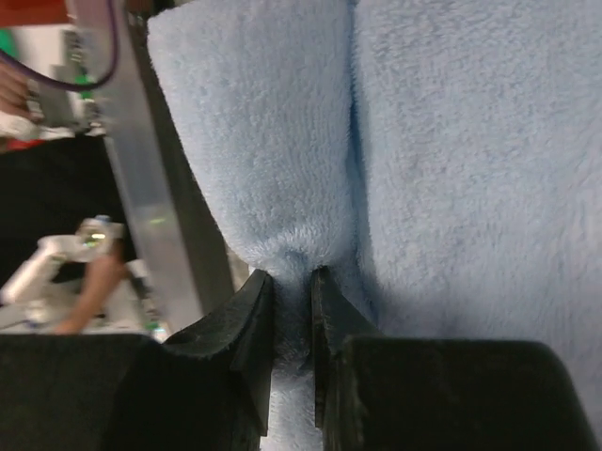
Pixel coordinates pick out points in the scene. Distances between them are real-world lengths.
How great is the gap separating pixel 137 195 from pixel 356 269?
0.540 meters

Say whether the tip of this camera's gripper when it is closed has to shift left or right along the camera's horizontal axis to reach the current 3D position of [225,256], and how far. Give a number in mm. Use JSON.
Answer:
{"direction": "left", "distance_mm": 62}

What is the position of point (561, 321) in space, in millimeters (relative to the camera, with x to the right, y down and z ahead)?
(60, 24, 88)

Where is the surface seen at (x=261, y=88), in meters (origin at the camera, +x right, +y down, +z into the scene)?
(-0.013, -0.038, 0.105)

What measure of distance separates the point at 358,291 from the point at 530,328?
5.4cm

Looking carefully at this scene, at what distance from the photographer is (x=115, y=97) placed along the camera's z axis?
50.5 centimetres

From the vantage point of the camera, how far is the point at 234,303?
0.322 ft

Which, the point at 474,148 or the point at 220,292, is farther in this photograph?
the point at 220,292

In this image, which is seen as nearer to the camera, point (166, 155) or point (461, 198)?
point (461, 198)

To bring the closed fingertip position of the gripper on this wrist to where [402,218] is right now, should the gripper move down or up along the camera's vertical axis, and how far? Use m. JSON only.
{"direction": "up", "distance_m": 0.020}

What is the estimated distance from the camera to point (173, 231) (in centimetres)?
41.8

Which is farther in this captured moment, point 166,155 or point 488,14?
point 166,155

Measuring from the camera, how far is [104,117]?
64.5 centimetres

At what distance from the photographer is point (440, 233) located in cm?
10.5

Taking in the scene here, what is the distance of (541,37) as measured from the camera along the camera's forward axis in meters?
0.075

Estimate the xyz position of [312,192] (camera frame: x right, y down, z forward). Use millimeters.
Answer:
(1, -10, 117)

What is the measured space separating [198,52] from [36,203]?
3.323 feet

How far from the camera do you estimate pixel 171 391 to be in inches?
1.68

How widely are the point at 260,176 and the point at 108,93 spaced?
1.772 feet

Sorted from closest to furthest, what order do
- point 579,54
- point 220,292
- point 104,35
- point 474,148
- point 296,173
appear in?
point 579,54
point 474,148
point 296,173
point 220,292
point 104,35

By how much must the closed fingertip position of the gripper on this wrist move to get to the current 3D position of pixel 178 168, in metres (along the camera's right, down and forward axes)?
(-0.110, -0.067, 0.178)

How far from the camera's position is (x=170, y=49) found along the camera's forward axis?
0.105 metres

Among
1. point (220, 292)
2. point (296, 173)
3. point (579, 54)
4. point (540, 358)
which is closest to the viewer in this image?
point (540, 358)

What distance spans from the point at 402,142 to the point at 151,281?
730mm

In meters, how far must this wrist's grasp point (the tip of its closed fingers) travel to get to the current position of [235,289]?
0.164

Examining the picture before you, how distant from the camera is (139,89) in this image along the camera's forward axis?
37.0 centimetres

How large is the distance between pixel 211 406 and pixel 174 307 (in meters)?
0.568
